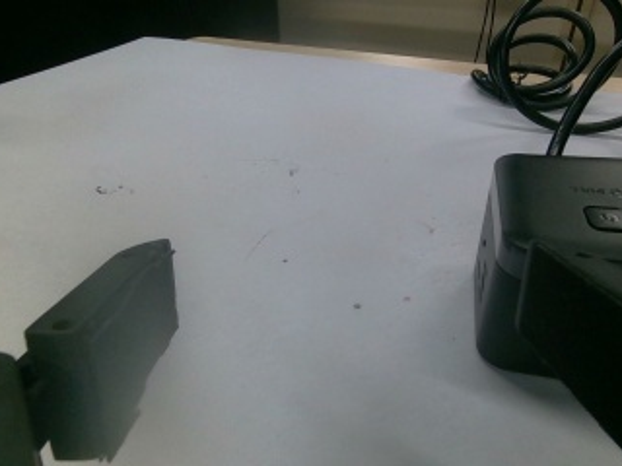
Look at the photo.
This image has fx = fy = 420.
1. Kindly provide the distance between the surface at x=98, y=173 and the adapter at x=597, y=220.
About 29.9cm.
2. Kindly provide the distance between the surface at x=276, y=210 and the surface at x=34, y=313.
About 13.1cm.
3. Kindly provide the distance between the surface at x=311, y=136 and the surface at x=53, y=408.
About 27.7cm.
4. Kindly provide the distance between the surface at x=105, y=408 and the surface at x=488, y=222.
About 13.8cm.
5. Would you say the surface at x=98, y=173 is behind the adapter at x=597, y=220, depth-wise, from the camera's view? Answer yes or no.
Yes.
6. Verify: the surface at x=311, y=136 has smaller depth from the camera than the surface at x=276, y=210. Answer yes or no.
No.
